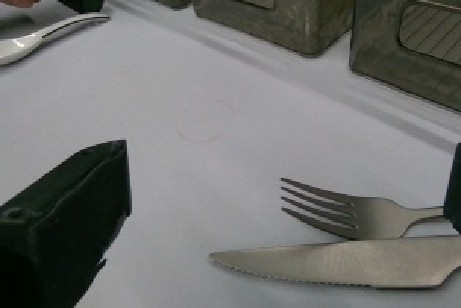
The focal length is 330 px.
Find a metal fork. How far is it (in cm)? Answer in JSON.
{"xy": [367, 219], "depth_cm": 15.6}
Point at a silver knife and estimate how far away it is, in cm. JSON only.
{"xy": [404, 263], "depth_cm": 13.9}
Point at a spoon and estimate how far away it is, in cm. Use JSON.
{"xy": [2, 52], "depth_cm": 31.2}
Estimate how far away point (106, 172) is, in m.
0.073
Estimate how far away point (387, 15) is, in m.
0.192
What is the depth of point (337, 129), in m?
0.199
